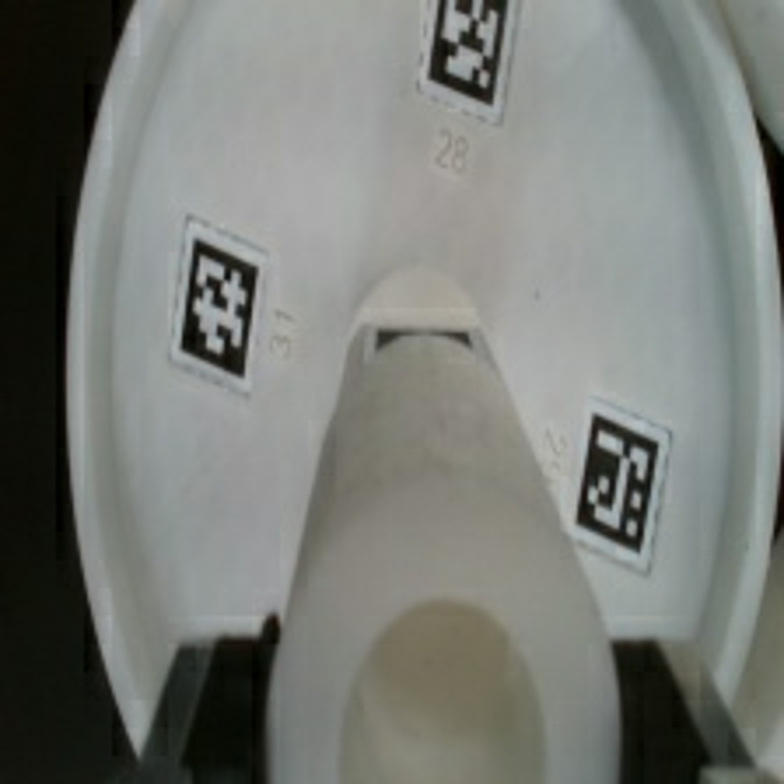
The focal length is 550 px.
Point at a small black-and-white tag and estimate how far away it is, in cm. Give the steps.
Position in the image: (624, 456)
Opposite edges: (581, 479), (660, 492)
Span in pixels = sqrt((660 - 581)^2 + (492 - 479)^2) = 80 px
Real span: about 2.3 cm
Distance from the camera = focal length * real span / span in pixels = 550 * 2.3 / 80 = 15.8 cm
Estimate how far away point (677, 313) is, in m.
0.16
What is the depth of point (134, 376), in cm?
17.0
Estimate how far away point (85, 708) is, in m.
0.18
